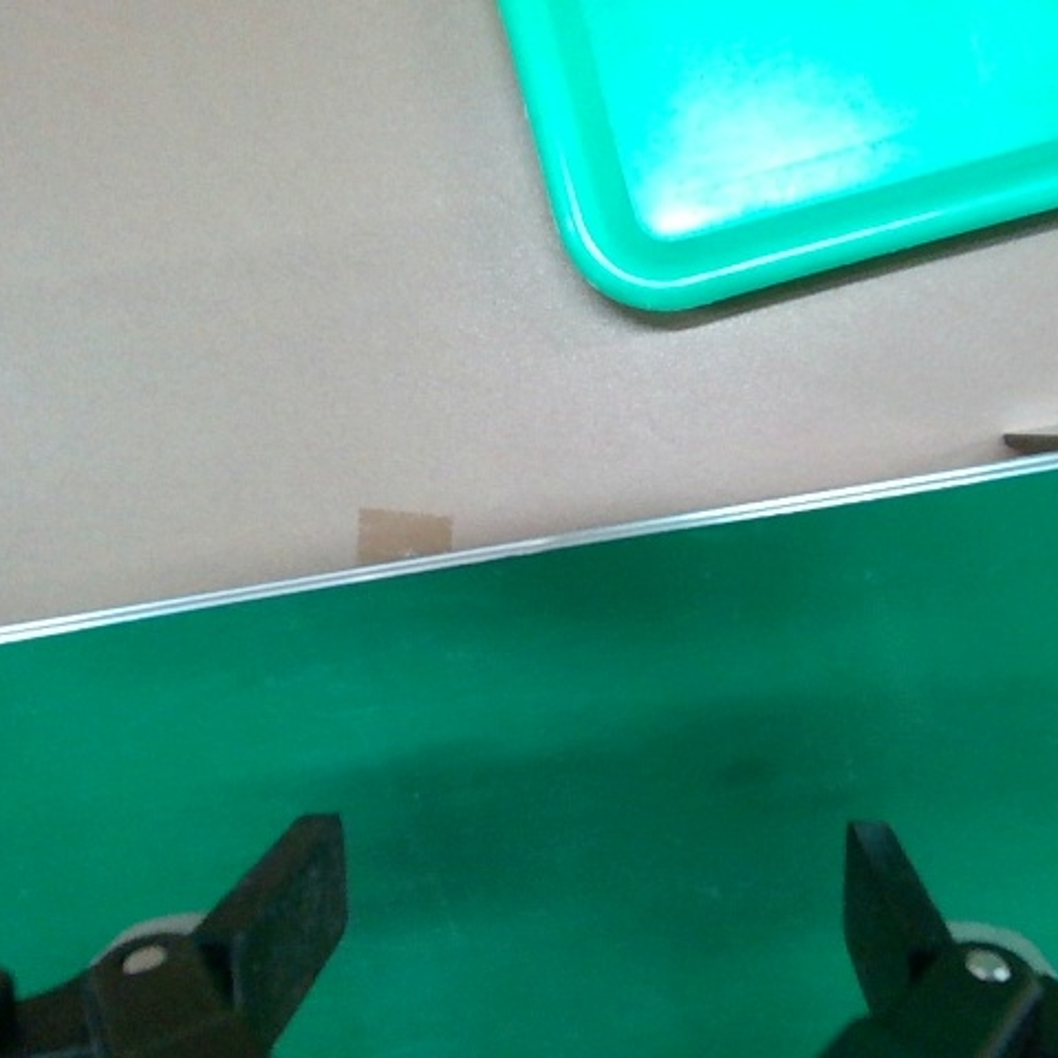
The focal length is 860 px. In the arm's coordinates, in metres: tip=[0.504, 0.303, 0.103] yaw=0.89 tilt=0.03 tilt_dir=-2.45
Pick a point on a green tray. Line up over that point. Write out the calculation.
Green tray: pixel (737, 144)
Where the gripper would land: (615, 764)
Error right in the picture ≈ 0.034 m
Error up in the picture ≈ 0.163 m
Picture right, in the arm's axes = (cos(yaw), sin(yaw)) = (cos(0.89), sin(0.89)) = (0.629, 0.777)
Picture up, in the arm's axes = (-sin(yaw), cos(yaw)) = (-0.777, 0.629)
Move = error right × picture right + error up × picture up = 0.034 × (0.629, 0.777) + 0.163 × (-0.777, 0.629) = (-0.105, 0.129) m
Target = tip + move = (0.504, 0.303) + (-0.105, 0.129) = (0.399, 0.432) m
Length of the move = √((-0.105)² + 0.129²) = 0.166 m
Lined up already (within 0.02 m)? 0.166 ≥ 0.02, so no
